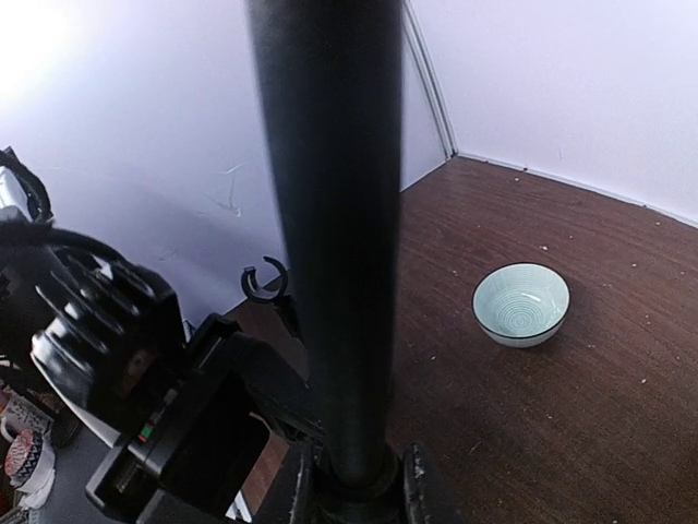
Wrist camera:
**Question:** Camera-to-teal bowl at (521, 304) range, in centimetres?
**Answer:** Around 41.2 centimeters.

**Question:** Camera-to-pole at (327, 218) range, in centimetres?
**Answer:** Around 3.3 centimeters.

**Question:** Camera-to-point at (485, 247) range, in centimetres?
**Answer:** Around 55.1 centimeters.

